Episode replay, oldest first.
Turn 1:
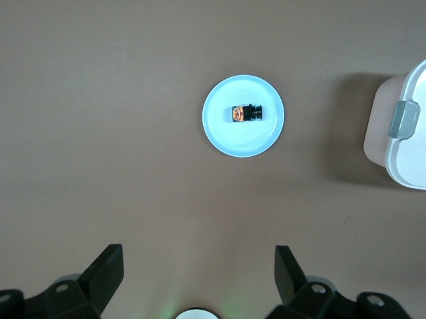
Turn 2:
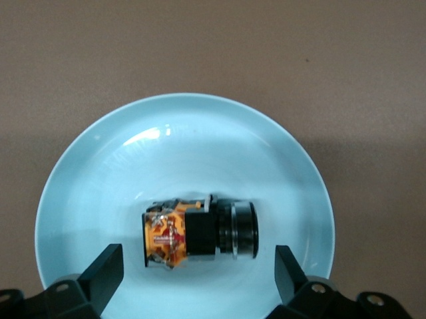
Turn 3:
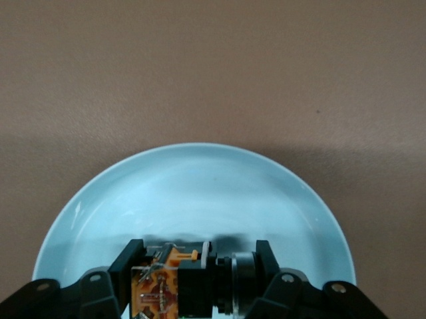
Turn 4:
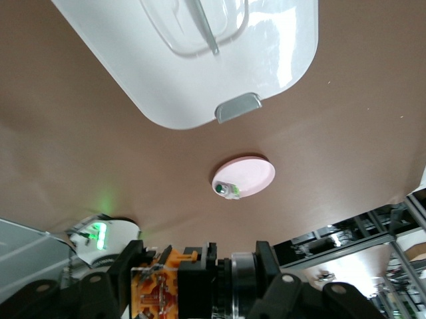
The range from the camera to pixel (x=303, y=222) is one hundred thirteen centimetres.
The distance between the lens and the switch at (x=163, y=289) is thirteen centimetres.
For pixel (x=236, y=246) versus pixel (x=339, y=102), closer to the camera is pixel (x=339, y=102).
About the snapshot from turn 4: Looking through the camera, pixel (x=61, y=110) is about forty-eight centimetres away.
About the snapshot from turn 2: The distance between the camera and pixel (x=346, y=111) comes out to eighteen centimetres.
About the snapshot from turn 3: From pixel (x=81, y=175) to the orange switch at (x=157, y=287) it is eight centimetres.
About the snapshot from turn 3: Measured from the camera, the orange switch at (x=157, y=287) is thirteen centimetres away.
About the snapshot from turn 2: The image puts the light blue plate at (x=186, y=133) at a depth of seventeen centimetres.
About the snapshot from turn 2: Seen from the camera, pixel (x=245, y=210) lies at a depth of sixteen centimetres.
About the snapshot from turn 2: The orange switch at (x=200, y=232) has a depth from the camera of fifteen centimetres.
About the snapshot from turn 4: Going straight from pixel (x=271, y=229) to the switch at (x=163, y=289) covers one hundred five centimetres.
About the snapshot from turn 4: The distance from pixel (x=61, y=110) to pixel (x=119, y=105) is eleven centimetres.
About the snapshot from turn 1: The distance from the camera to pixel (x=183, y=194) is sixty-five centimetres.
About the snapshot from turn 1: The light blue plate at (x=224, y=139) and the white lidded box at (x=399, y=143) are thirty-four centimetres apart.
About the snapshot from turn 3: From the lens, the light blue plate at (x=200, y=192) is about sixteen centimetres away.
